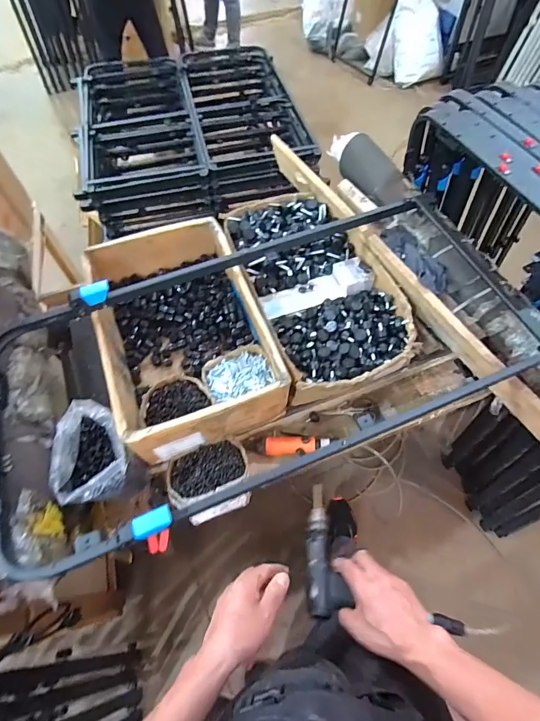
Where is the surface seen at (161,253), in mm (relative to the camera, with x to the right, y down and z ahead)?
(-301, -298, 1027)

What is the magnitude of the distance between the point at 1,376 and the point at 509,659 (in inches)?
70.77

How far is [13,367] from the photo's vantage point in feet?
2.40

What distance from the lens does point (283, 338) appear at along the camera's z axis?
34.60 inches

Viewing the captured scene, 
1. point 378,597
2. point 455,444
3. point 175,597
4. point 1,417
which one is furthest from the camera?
point 455,444

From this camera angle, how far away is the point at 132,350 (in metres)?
0.94

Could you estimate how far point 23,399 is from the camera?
2.350 ft

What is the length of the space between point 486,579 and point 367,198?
1388 millimetres

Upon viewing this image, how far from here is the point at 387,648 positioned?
1.568 ft

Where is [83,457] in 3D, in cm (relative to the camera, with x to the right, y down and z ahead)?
(-38.0, 19.7, 75.2)

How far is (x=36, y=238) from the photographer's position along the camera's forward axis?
4.009ft

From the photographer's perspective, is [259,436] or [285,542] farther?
[285,542]

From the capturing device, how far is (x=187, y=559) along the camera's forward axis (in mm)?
1340

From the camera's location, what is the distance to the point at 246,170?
5.415 feet

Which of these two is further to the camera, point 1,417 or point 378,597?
point 1,417

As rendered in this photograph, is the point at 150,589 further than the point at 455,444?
No

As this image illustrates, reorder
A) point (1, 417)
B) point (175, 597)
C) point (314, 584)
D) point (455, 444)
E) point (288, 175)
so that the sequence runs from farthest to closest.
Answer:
point (455, 444), point (175, 597), point (288, 175), point (1, 417), point (314, 584)

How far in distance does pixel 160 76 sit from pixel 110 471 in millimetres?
2387

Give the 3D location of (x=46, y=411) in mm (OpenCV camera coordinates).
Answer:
(-446, 101, 736)

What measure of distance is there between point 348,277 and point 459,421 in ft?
3.19

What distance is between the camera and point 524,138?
0.78 meters

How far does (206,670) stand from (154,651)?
3.347ft

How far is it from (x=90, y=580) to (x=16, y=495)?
70.7 centimetres
